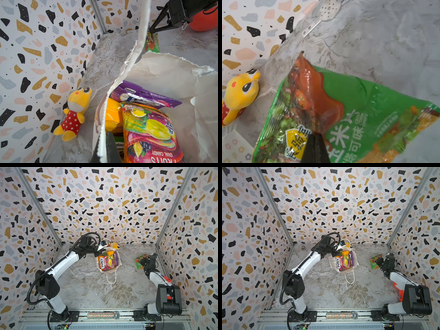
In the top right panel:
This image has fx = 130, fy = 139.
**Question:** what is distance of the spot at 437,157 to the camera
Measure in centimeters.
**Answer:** It's 16.7 centimeters away.

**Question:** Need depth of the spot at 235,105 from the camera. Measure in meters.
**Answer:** Approximately 0.328 meters.

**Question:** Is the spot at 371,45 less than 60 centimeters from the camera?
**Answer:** yes

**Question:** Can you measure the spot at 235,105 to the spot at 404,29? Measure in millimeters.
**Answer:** It comes to 428 millimeters.

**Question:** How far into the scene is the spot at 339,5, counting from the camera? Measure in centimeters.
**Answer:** 30.2 centimeters from the camera.

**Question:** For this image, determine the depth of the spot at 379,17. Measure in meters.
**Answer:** It's about 0.242 meters away.

